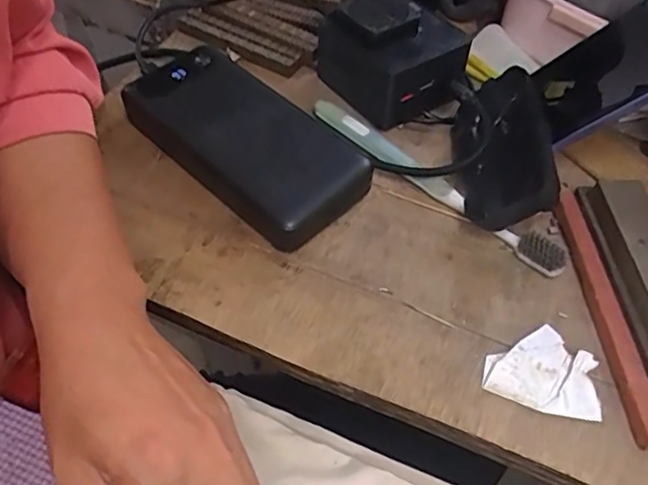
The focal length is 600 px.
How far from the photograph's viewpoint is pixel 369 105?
0.389 meters

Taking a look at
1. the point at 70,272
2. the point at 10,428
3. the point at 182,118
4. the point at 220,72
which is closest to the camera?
the point at 70,272

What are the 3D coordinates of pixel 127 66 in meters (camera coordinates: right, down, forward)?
(-0.134, -0.120, 0.407)

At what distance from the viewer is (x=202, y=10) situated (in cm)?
44.7

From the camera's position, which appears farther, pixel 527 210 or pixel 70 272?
pixel 527 210

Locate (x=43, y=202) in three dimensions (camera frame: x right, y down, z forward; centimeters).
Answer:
(-13.4, -1.9, 28.4)

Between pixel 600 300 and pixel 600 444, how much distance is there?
0.075m

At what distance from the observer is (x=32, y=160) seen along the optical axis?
11.67 inches

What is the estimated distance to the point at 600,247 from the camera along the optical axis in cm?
32.6

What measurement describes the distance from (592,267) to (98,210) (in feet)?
0.857

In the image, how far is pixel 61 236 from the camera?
10.85 inches

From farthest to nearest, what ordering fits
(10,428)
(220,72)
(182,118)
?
(220,72) > (182,118) > (10,428)

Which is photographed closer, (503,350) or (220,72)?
(503,350)

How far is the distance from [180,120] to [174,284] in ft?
0.321

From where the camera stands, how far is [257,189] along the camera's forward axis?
0.319 m

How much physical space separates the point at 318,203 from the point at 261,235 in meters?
0.039

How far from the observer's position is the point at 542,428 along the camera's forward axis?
0.274 meters

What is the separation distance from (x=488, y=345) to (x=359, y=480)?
9.2cm

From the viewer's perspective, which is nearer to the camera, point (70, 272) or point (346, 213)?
point (70, 272)

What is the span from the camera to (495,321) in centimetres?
30.9

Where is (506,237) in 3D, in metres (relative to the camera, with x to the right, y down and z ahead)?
(0.104, -0.003, 0.338)

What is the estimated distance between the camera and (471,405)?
28.1cm

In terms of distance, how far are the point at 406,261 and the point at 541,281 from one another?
2.95 inches
